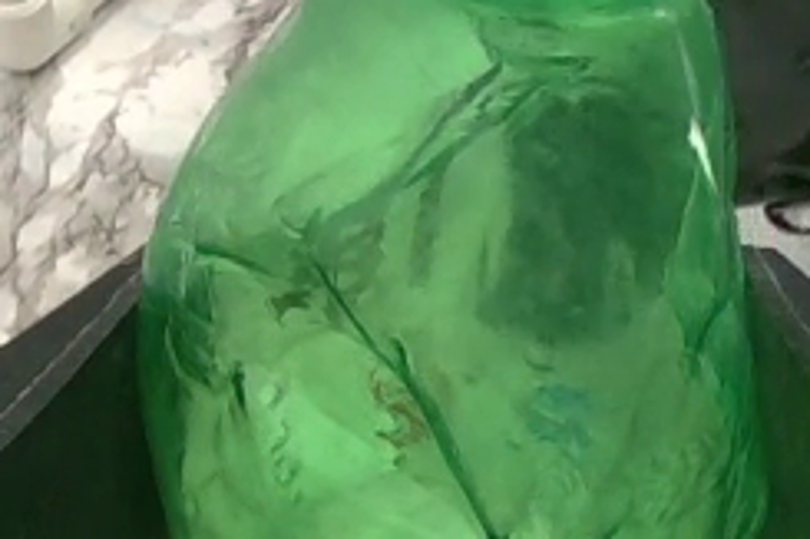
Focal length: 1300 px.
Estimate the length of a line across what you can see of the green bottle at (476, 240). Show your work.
True span ≈ 5.5 cm
Opposite edges: (146, 249), (735, 234)
Span in the image = √((735 - 146)² + (249 - 234)²) = 589 px
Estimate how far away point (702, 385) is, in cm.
11.7
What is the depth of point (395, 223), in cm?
10.6
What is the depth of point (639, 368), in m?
0.112
